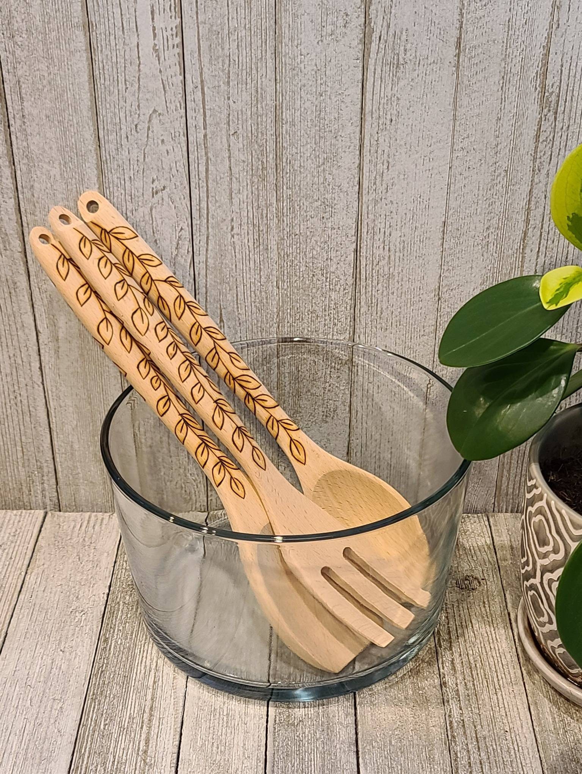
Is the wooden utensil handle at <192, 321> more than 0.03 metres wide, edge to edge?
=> Nope.
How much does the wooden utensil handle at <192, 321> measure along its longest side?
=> 0.210 metres.
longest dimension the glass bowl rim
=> 0.191 metres.
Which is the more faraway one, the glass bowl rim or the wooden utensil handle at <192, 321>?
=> The wooden utensil handle.
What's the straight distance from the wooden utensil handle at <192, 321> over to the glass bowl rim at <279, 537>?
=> 0.164 metres.
